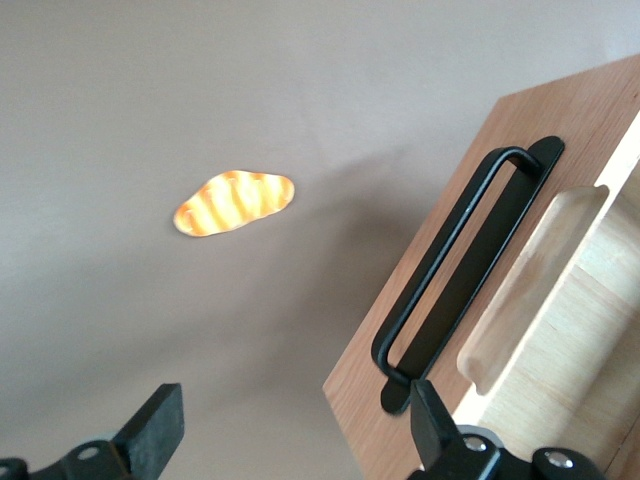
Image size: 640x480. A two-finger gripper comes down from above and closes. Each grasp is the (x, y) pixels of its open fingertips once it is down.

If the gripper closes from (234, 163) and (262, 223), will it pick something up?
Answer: Yes

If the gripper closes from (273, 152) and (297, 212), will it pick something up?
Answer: No

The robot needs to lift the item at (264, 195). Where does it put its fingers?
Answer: [[221, 163], [250, 232]]

